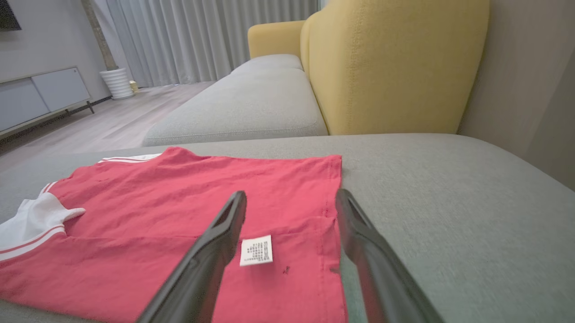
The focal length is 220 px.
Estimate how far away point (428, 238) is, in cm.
21.0
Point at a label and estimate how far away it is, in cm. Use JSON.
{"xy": [255, 250], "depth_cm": 18.2}
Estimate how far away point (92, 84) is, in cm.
279.2
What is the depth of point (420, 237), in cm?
21.1
